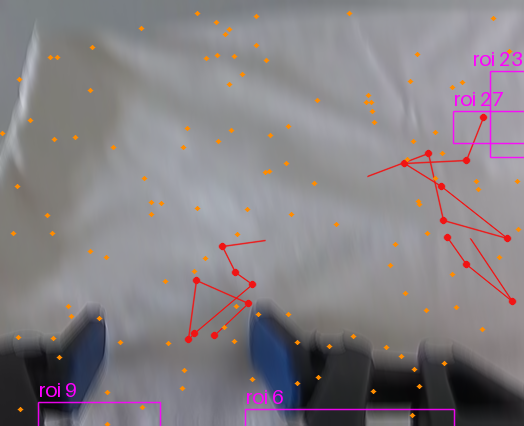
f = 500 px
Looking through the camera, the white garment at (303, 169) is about 20.9 centimeters away.
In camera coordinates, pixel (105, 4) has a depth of 33.9 centimeters.
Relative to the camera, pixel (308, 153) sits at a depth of 21.5 centimeters.
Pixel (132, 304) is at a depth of 16.8 centimeters.
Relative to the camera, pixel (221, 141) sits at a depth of 22.2 centimeters.
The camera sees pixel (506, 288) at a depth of 16.4 centimeters.
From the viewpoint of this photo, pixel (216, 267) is 17.8 centimeters away.
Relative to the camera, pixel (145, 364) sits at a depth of 15.5 centimeters.
